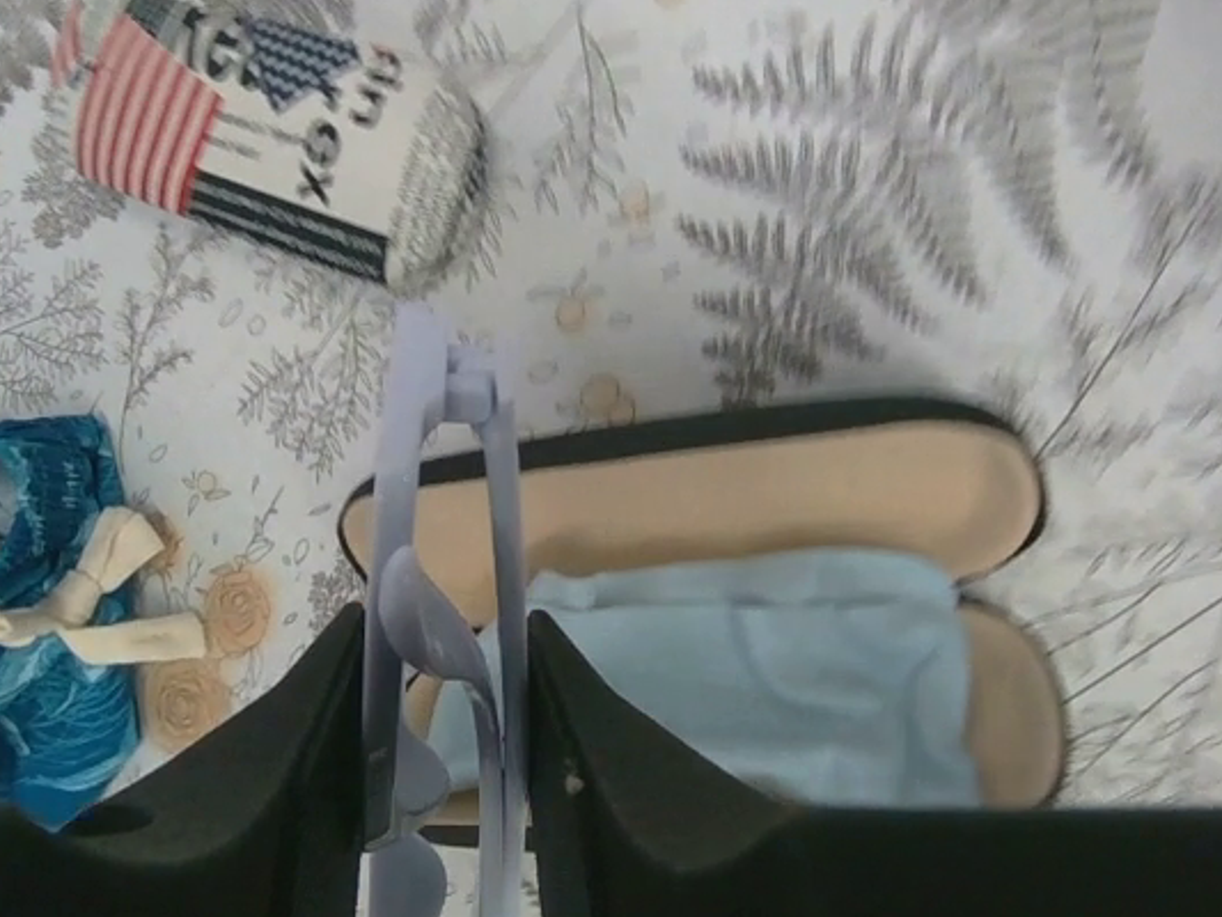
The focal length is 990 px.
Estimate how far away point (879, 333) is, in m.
0.235
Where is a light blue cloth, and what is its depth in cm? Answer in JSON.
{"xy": [787, 652], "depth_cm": 22.8}
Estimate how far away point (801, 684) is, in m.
0.225
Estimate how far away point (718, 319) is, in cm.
25.2
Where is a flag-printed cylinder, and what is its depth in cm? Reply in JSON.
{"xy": [269, 124], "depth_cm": 26.6}
